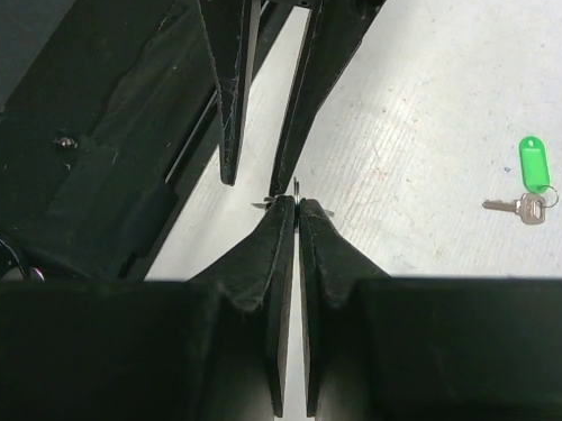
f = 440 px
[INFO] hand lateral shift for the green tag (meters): 0.20 to the right
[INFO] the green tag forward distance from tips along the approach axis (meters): 0.16
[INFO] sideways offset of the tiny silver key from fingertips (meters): 0.19 to the right
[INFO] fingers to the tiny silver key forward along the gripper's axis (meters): 0.12
